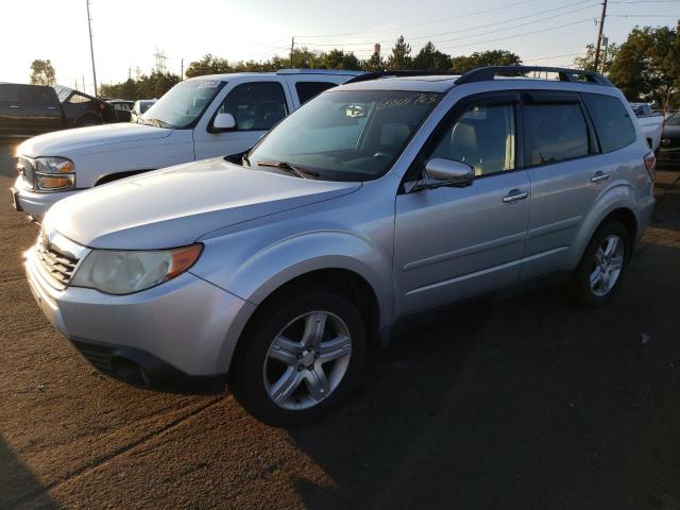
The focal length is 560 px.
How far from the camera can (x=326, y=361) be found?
300 cm

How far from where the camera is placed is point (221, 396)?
10.8ft

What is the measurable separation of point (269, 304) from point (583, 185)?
8.83 feet

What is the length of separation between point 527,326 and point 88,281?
3.21m

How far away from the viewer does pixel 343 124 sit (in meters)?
3.87

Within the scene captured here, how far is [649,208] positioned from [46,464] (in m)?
4.89

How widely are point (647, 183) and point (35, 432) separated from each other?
15.9 feet

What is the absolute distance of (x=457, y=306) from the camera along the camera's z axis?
3.61 m

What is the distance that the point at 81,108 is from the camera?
15.8m

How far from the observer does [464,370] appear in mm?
3660

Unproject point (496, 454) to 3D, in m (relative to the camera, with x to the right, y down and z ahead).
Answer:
(0.78, 0.99, 2.81)

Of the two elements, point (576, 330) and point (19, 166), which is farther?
point (19, 166)

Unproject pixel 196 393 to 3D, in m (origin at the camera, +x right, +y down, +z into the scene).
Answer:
(-0.67, 0.64, 2.61)

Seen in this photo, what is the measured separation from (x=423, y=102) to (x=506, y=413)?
192 centimetres

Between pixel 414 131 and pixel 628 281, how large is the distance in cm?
336

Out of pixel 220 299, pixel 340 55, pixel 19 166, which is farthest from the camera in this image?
pixel 340 55

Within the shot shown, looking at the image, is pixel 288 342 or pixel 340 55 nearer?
pixel 288 342

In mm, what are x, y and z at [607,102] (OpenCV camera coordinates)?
(2214, -1263, 4660)

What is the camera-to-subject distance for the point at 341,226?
2879 mm

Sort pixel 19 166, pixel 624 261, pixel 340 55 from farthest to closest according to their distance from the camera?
pixel 340 55
pixel 19 166
pixel 624 261

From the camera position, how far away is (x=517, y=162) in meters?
3.80

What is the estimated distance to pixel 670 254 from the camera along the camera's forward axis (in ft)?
21.1
